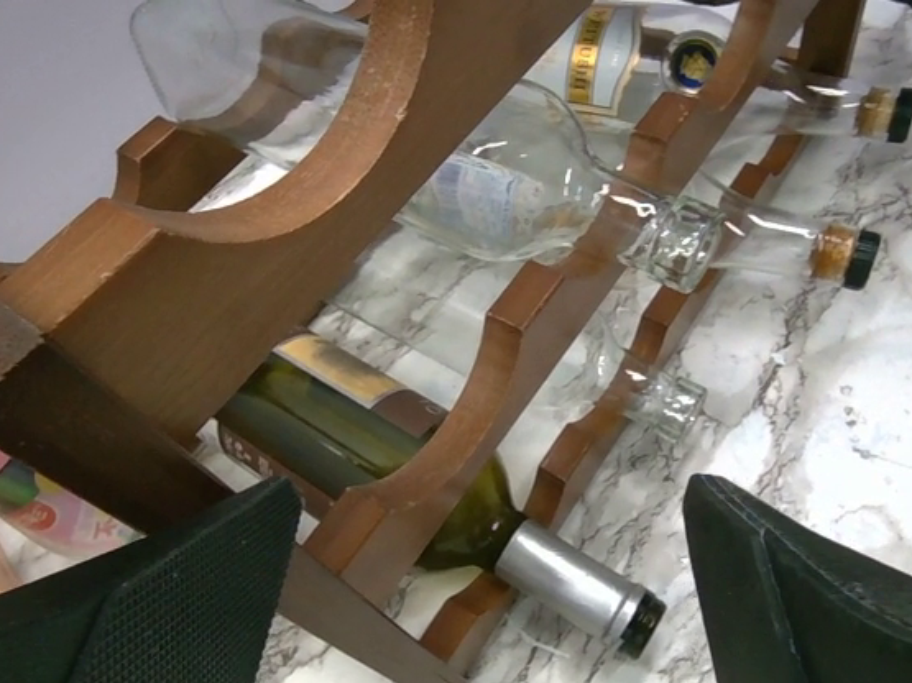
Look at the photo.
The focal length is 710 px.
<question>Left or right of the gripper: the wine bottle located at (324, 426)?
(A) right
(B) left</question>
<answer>(B)</answer>
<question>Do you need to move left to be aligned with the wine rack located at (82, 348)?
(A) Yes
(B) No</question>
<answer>(A)</answer>
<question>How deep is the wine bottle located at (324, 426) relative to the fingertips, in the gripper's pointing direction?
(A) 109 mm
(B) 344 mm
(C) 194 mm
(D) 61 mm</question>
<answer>(A)</answer>
